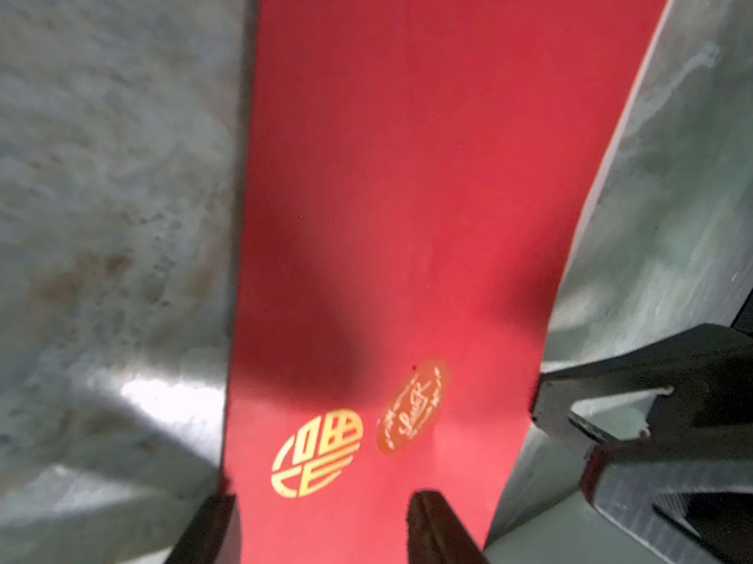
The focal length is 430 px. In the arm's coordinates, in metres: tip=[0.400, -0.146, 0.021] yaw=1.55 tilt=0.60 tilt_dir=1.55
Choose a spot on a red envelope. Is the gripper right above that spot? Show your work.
Red envelope: at (453, 35)
Spot straight below the gripper: (287, 455)
Gap right in the image ≈ 0.039 m
Gap up in the image ≈ 0.087 m
Image right, in the arm's axes = (cos(yaw), sin(yaw)) = (cos(1.55), sin(1.55)) = (0.021, 1.000)
Image up, in the arm's axes = (-sin(yaw), cos(yaw)) = (-1.000, 0.021)
Move = gap right * image right + gap up * image up = 0.039 * (0.021, 1.000) + 0.087 * (-1.000, 0.021) = (-0.086, 0.041) m
Target = tip + move = (0.400, -0.146) + (-0.086, 0.041) = (0.314, -0.105) m
Length of the move = sqrt((-0.086)^2 + 0.041^2) = 0.095 m
Lined up (within 0.02 m)? 0.095 >= 0.02, so no
